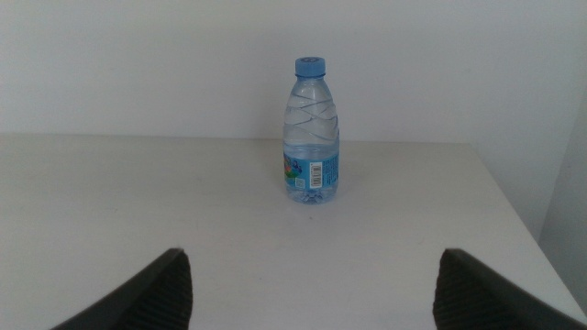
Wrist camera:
Prompt: What's the depth of the bottle in this frame?
Response: ~45 cm

